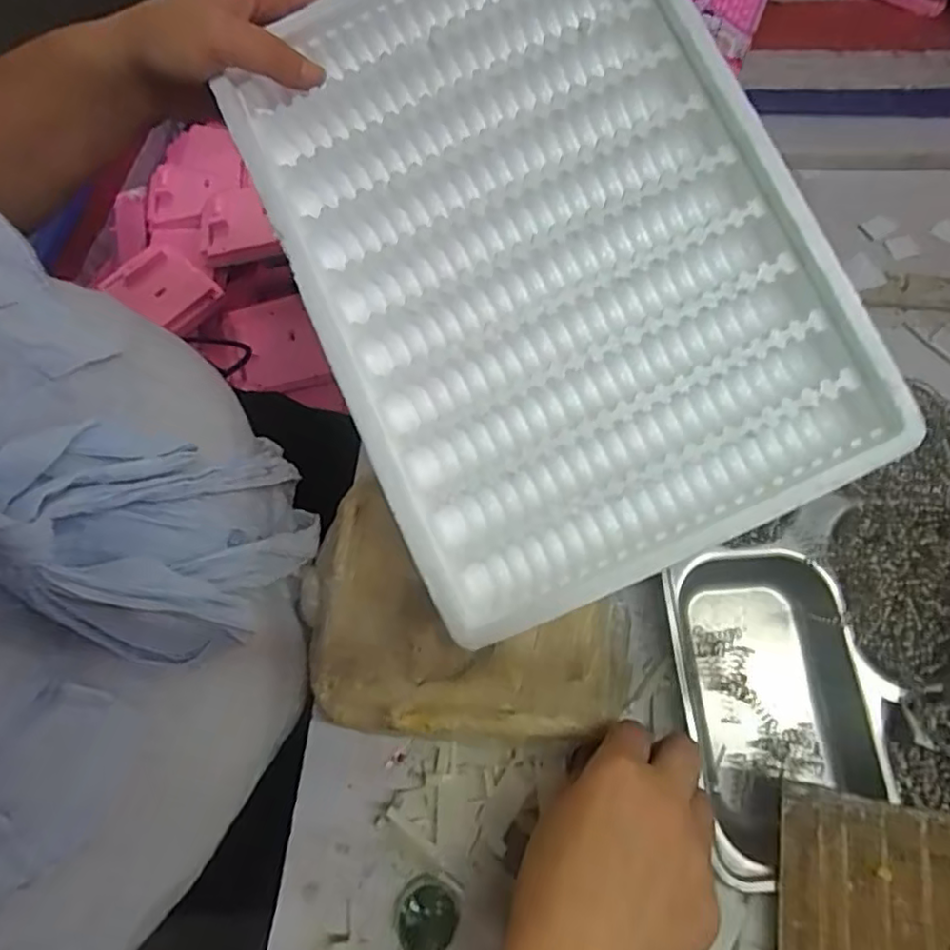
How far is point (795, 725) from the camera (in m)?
0.350
